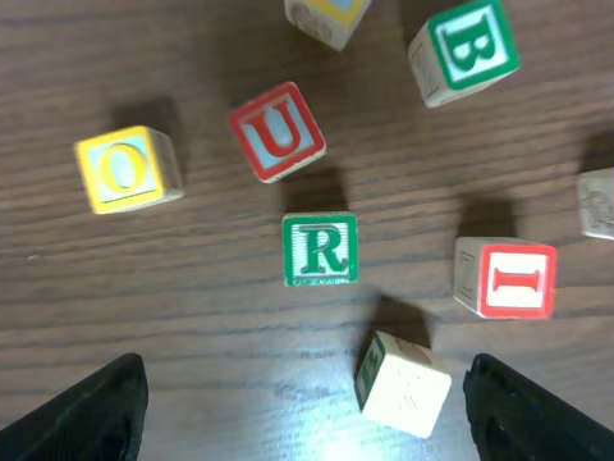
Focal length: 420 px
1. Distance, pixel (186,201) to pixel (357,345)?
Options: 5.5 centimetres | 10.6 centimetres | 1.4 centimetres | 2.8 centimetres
10.6 centimetres
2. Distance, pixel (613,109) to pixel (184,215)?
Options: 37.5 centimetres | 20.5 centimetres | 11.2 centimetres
20.5 centimetres
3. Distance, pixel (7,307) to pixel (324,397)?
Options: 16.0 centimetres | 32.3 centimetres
16.0 centimetres
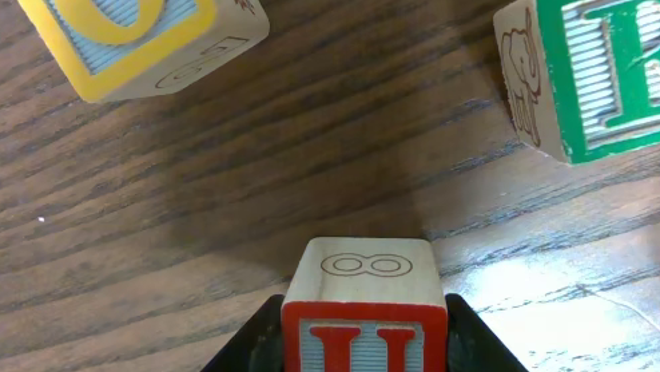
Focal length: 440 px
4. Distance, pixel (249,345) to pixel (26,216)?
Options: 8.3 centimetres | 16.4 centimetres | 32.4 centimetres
8.3 centimetres
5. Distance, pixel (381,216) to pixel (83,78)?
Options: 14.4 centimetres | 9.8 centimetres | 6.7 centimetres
6.7 centimetres
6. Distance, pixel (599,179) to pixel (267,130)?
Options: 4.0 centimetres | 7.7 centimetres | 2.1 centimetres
7.7 centimetres
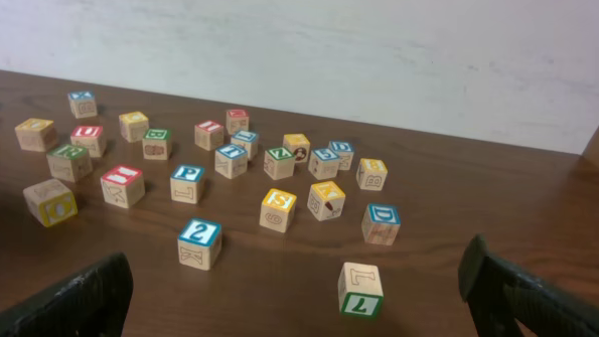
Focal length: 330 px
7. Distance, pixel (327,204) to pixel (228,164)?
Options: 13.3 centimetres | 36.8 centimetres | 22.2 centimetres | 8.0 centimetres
13.3 centimetres
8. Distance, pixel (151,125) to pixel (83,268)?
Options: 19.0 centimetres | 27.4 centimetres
27.4 centimetres
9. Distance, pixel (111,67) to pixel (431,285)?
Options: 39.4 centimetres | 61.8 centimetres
61.8 centimetres
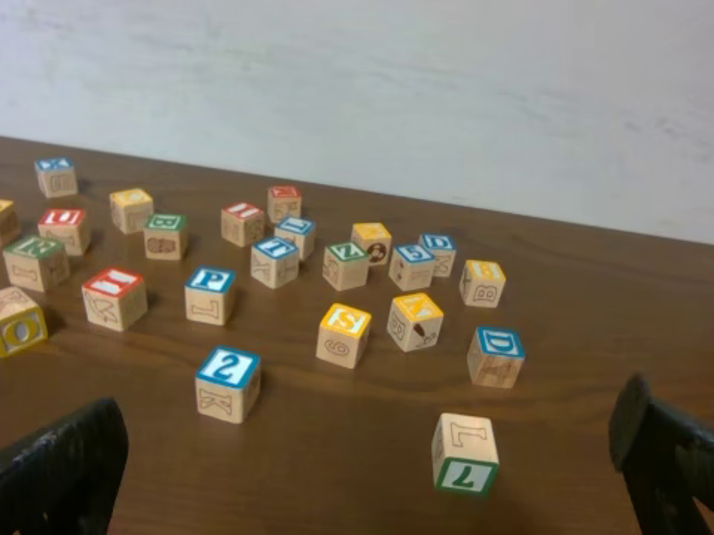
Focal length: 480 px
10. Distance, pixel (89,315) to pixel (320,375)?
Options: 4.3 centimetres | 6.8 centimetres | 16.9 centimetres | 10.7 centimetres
16.9 centimetres
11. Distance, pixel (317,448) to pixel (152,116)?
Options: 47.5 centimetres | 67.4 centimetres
47.5 centimetres
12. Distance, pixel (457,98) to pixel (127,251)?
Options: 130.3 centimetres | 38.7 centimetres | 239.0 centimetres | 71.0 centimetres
38.7 centimetres
